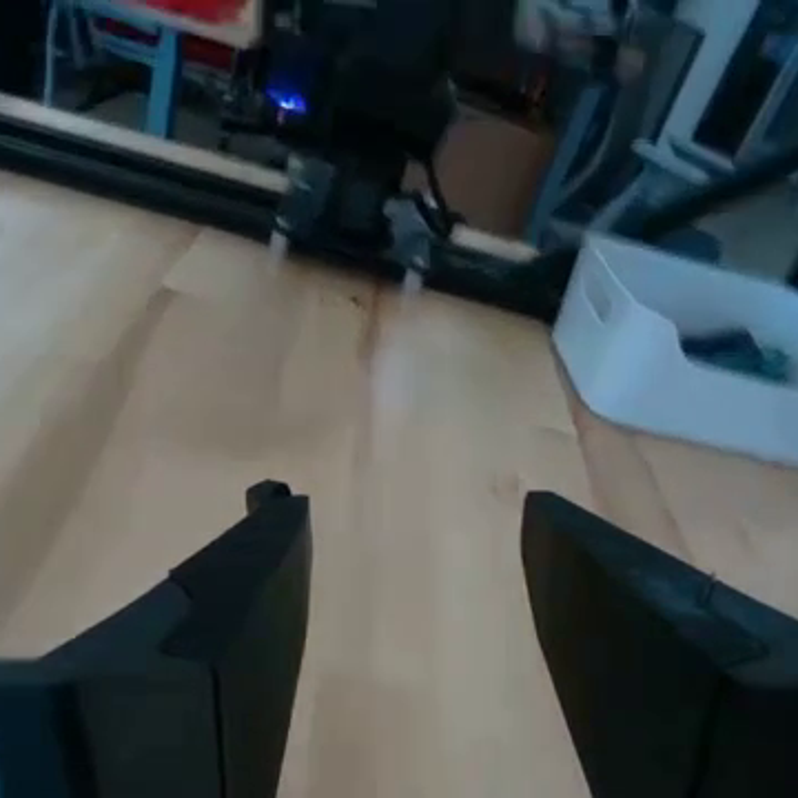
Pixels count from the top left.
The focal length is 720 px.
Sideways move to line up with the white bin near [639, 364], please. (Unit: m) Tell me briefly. Roughly 0.160 m right for the white bin near [639, 364].
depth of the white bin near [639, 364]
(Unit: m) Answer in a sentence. I'd estimate 0.447 m.
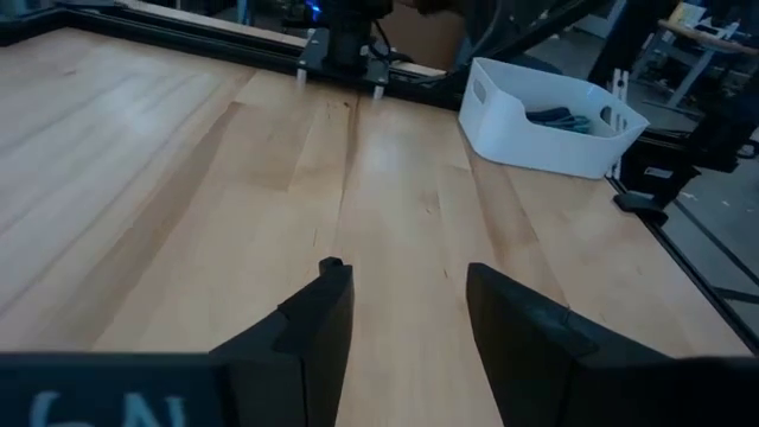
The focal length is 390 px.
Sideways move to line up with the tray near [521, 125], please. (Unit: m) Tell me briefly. Roughly 0.143 m right for the tray.
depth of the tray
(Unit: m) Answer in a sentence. I'd estimate 0.427 m.
